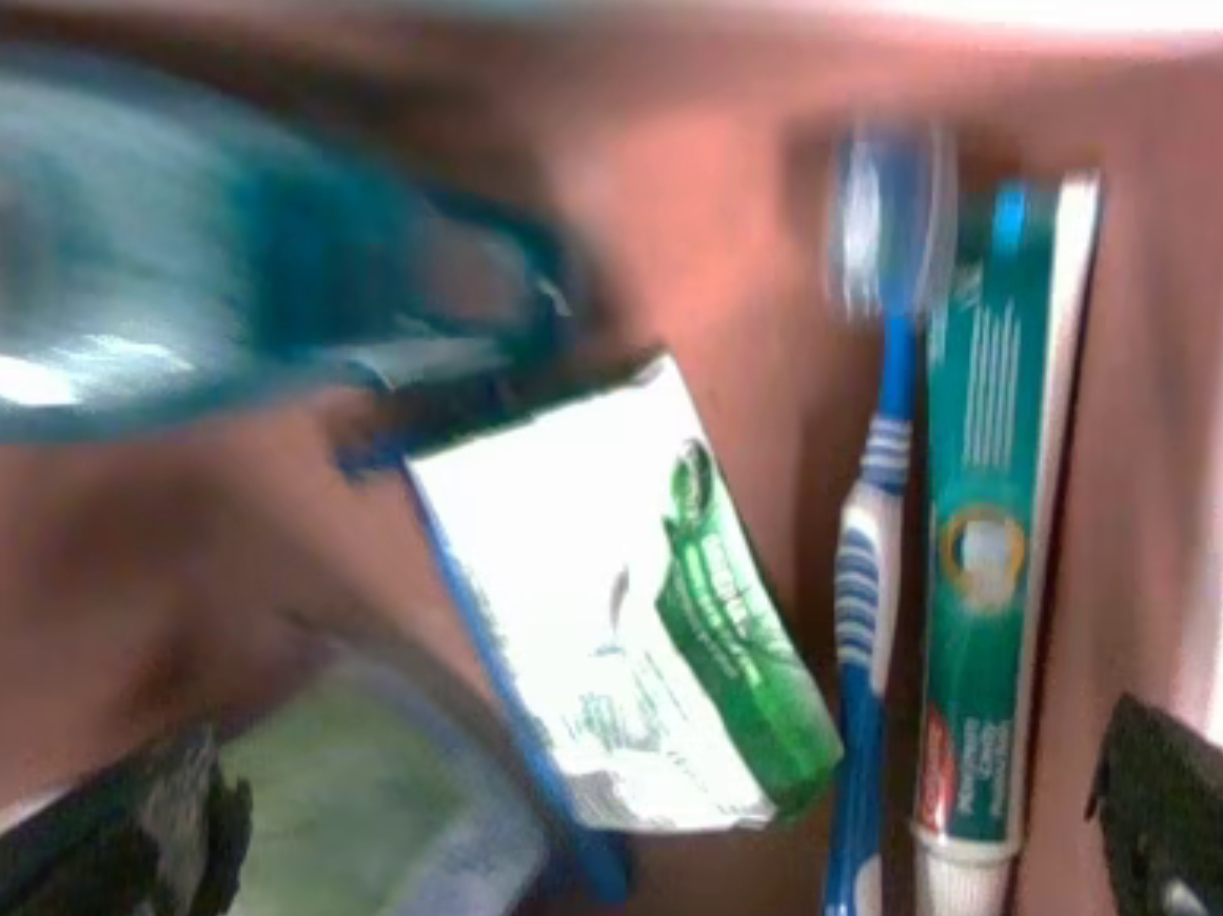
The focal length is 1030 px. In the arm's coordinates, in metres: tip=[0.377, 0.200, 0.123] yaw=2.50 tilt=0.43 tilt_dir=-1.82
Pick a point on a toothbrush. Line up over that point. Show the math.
Toothbrush: at (895, 159)
Spot straight below the gripper: (712, 570)
Error right in the image: about 0.033 m
Error up in the image: about 0.077 m
Image right, in the arm's axes = (cos(yaw), sin(yaw)) = (cos(2.50), sin(2.50)) = (-0.801, 0.598)
Image up, in the arm's axes = (-sin(yaw), cos(yaw)) = (-0.598, -0.801)
Move = error right * image right + error up * image up = 0.033 * (-0.801, 0.598) + 0.077 * (-0.598, -0.801) = (-0.072, -0.042) m
Target = tip + move = (0.377, 0.200) + (-0.072, -0.042) = (0.305, 0.158) m
Distance to move = sqrt((-0.072)^2 + (-0.042)^2) = 0.083 m
Lined up before the move (within 0.02 m)? 0.083 >= 0.02, so no
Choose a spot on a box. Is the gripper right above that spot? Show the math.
Box: at (1148, 30)
Spot straight below the gripper: (712, 570)
Error right in the image: about 0.059 m
Error up in the image: about 0.080 m
Image right, in the arm's axes = (cos(yaw), sin(yaw)) = (cos(2.50), sin(2.50)) = (-0.801, 0.598)
Image up, in the arm's axes = (-sin(yaw), cos(yaw)) = (-0.598, -0.801)
Move = error right * image right + error up * image up = 0.059 * (-0.801, 0.598) + 0.080 * (-0.598, -0.801) = (-0.095, -0.029) m
Target = tip + move = (0.377, 0.200) + (-0.095, -0.029) = (0.282, 0.171) m
Distance to move = sqrt((-0.095)^2 + (-0.029)^2) = 0.099 m
Lined up (within 0.02 m)? 0.099 >= 0.02, so no
